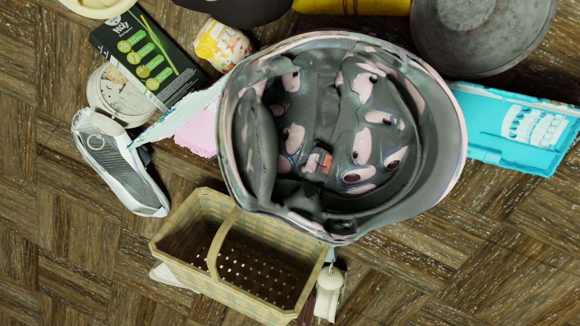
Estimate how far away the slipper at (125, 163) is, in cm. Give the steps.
Edges: (80, 109), (158, 217)
Real size across the line of sight ≈ 23.5 cm
Apparent size = √((158 - 80)² + (217 - 109)²) = 133 px
Focal length ≈ 420 px
Depth = focal length · real size / apparent size = 420 · 23.5 / 133 = 74.2 cm
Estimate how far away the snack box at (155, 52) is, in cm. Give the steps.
Edges: (108, 19), (185, 95)
Real size across the line of sight ≈ 15.6 cm
Apparent size = √((185 - 108)² + (95 - 19)²) = 108 px
Depth = focal length · real size / apparent size = 420 · 15.6 / 108 = 60.7 cm
